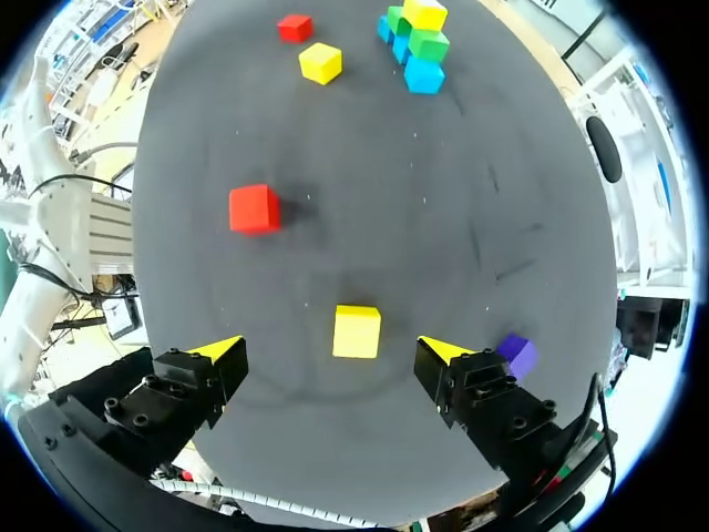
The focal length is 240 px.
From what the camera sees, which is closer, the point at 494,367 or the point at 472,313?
the point at 494,367

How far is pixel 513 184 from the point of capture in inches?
7.09

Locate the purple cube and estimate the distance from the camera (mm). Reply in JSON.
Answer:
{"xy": [517, 355], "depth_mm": 145}

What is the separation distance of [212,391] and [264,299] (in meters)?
0.12

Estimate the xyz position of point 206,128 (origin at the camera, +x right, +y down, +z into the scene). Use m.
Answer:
(-0.139, -0.137, 0.189)

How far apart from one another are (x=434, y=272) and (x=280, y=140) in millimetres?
174

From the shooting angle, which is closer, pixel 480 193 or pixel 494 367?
pixel 494 367

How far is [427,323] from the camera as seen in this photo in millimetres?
176

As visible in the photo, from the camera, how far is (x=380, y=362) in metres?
0.18

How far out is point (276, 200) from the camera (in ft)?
0.58

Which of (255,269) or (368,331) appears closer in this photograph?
(368,331)

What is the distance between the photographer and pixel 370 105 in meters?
0.19

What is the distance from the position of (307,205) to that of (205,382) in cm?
14.9

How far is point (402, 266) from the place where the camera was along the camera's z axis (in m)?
0.18

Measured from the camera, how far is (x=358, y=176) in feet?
0.60

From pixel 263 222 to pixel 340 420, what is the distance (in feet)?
0.59

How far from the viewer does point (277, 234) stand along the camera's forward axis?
7.18 inches

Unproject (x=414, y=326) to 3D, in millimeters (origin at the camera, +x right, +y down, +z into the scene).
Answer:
(60, 55, 177)
